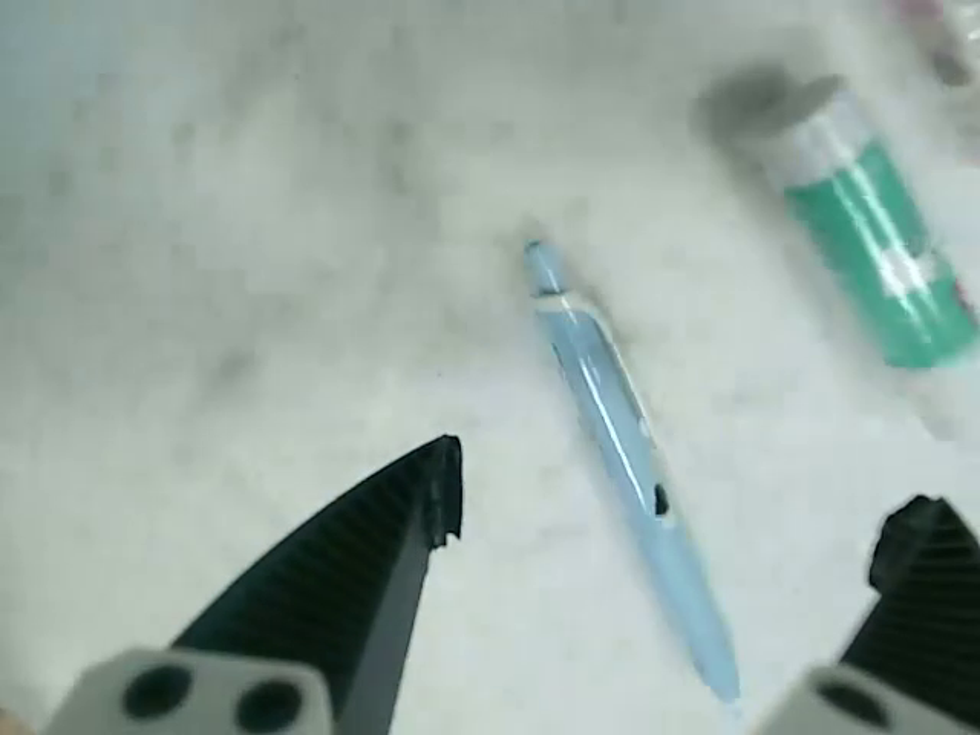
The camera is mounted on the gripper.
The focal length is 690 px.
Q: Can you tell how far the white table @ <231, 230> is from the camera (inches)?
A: 6.1 inches
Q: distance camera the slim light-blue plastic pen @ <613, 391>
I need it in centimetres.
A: 17.1 centimetres
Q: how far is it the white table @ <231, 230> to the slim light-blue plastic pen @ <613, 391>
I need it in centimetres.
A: 9.7 centimetres
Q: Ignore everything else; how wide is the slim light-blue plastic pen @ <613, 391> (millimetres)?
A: 13 millimetres
